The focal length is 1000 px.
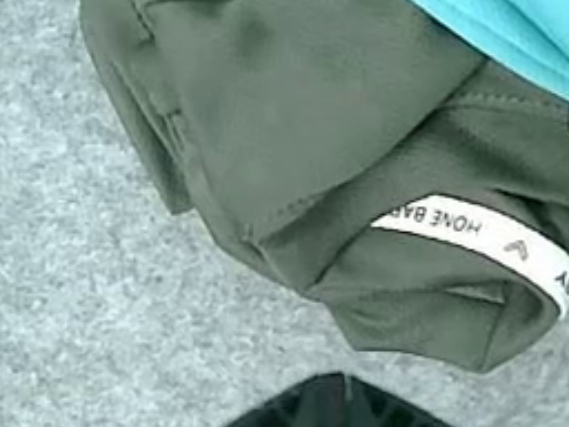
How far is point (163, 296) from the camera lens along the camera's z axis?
0.854 ft

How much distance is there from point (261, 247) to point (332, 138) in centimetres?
3.1

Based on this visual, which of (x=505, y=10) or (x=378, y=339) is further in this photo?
(x=378, y=339)

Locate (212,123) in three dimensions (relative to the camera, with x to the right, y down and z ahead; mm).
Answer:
(-15, -19, 215)

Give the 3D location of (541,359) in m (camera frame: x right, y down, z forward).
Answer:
(0.062, 0.036, 0.239)

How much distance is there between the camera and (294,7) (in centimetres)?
20.6

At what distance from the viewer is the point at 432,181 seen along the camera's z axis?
0.224 m

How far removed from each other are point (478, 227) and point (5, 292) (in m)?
0.125

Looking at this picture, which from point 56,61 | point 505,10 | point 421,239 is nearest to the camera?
point 505,10

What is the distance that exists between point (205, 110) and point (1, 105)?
75 mm

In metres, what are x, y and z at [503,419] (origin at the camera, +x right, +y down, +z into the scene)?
(0.054, 0.051, 0.242)

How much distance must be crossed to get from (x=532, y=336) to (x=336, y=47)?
0.079m

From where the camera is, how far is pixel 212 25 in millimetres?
208

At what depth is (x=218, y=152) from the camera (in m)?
0.217

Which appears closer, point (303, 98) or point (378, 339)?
point (303, 98)

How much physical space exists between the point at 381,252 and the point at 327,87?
0.045 meters

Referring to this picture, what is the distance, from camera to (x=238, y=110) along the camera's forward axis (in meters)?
0.213

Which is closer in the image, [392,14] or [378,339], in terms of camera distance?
[392,14]

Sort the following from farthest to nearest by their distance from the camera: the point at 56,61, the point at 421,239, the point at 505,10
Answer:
the point at 56,61, the point at 421,239, the point at 505,10

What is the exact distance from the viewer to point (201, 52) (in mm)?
210

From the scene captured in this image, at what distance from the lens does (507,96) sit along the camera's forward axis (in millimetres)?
215

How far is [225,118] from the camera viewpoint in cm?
21.4

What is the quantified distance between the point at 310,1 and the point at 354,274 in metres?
0.065
